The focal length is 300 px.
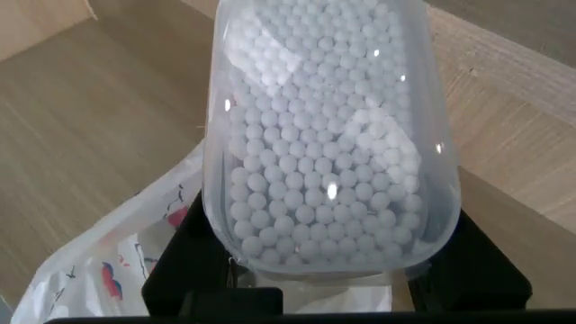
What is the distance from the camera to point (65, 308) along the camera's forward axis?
0.582 ft

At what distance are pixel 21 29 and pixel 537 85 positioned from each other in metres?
0.722

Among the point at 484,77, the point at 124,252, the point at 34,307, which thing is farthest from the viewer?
the point at 484,77

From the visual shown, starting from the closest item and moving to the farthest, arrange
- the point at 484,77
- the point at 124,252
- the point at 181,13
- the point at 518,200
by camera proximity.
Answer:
the point at 124,252 → the point at 484,77 → the point at 518,200 → the point at 181,13

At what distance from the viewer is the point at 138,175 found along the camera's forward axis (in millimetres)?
400

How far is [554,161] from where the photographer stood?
1.106 ft

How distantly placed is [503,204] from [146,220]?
1.447 ft

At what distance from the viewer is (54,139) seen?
418 mm

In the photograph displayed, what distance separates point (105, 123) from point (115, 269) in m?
0.311

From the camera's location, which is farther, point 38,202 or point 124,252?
point 38,202

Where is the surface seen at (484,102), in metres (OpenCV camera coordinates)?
(0.231, -0.067, 0.344)

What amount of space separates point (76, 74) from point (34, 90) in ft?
0.206

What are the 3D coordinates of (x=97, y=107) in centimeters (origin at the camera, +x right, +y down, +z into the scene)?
(-29.5, -8.1, 45.5)

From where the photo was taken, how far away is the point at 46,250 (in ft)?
1.126

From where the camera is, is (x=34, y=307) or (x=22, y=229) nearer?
(x=34, y=307)

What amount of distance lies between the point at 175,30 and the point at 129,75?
5.53 inches

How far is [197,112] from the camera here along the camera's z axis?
0.467m

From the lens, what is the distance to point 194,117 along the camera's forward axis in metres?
0.461

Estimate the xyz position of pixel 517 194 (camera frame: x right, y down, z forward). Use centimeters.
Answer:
(31.4, 4.8, 39.8)

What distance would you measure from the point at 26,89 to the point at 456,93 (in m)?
0.625

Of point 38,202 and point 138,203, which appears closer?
point 138,203

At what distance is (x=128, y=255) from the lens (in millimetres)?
213

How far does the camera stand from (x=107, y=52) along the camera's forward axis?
0.520m
